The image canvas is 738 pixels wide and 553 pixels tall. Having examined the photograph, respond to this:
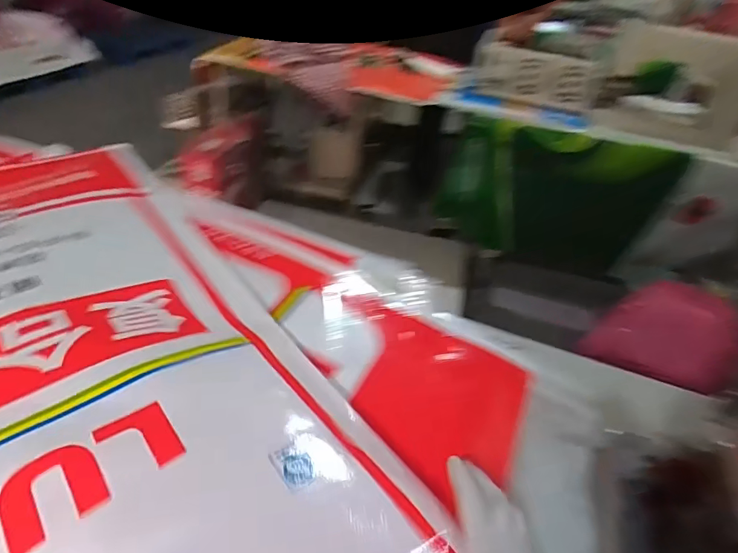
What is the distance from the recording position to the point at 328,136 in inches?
67.23

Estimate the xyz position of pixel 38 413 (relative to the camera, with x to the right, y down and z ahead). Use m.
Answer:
(-0.288, 0.120, 0.392)

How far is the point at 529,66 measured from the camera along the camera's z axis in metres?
1.451

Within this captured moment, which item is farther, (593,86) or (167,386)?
(593,86)

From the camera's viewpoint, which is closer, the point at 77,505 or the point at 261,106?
the point at 77,505

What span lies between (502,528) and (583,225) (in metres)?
1.516

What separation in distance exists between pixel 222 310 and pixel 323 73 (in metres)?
1.208

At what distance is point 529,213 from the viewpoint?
1.860 meters

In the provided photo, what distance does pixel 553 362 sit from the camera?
2.098 feet

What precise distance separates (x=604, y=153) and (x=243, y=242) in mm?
1343

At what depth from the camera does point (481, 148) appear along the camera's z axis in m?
1.548

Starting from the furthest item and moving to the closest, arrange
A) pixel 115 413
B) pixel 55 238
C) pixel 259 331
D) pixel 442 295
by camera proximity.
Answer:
pixel 442 295 → pixel 55 238 → pixel 259 331 → pixel 115 413

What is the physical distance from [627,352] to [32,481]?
1.075m

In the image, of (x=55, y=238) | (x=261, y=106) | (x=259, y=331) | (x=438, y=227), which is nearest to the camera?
(x=259, y=331)

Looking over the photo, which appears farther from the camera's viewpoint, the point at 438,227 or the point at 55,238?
the point at 438,227

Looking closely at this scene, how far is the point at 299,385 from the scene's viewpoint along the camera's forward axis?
0.461 m

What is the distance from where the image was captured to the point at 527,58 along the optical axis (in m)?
1.434

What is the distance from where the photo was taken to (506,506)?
1.228ft

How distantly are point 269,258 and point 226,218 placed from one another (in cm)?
10.5

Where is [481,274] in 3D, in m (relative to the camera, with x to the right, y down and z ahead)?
(0.393, -0.005, 1.616)

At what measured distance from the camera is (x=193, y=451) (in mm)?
376

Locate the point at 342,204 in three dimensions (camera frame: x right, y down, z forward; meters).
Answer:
(-0.101, -0.267, 1.715)

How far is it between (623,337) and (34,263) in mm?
1118
